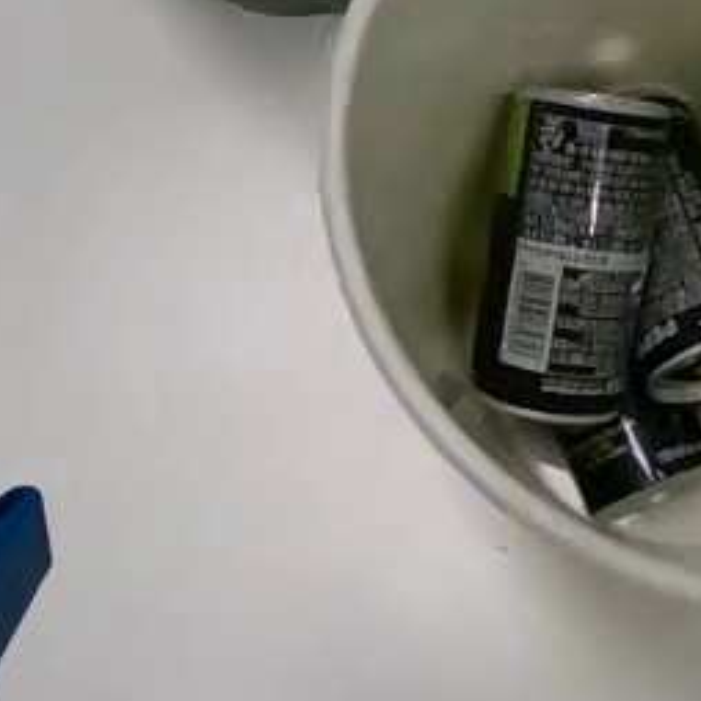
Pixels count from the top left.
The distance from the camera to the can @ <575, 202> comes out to 34 cm.
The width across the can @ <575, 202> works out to 5 cm.
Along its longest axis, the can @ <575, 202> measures 11 cm.
